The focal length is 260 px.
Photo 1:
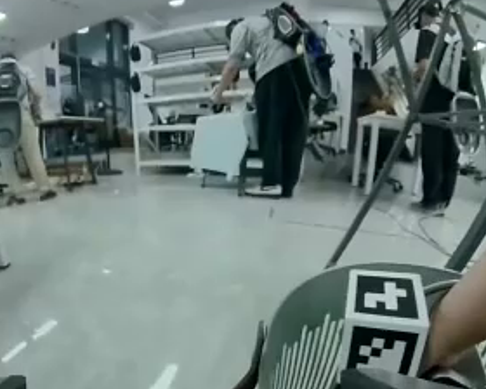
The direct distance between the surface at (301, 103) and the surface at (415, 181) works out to 6.4 ft.
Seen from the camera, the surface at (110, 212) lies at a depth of 5.2 ft.
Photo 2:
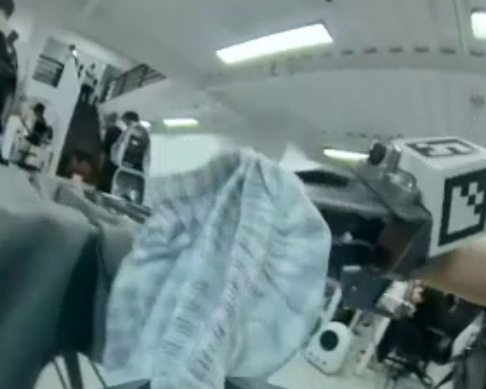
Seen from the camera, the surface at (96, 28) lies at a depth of 9.3 ft.
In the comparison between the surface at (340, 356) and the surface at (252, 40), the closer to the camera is the surface at (340, 356).
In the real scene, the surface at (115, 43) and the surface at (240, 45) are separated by 6.0 ft, point to point.
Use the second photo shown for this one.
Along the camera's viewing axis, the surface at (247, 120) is 16.5 ft out.
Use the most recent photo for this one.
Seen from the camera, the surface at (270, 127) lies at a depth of 15.5 ft.
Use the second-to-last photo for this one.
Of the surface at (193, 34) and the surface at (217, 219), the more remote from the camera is the surface at (193, 34).
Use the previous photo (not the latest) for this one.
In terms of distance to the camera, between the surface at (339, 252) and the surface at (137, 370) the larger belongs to the surface at (339, 252).
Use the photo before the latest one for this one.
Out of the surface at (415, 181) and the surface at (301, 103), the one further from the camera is the surface at (415, 181).
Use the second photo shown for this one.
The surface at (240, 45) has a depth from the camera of 7.9 ft.
